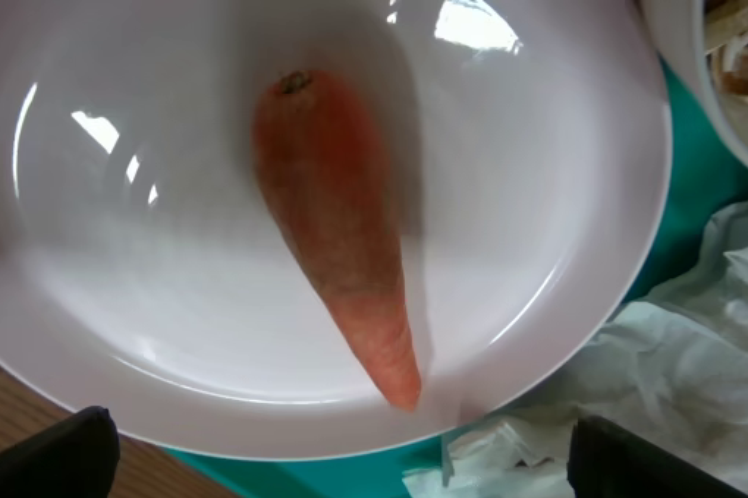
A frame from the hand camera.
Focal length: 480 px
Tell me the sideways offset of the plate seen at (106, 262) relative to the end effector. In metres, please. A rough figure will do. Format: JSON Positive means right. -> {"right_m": -0.07}
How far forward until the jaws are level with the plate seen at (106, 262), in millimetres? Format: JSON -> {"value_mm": 54}
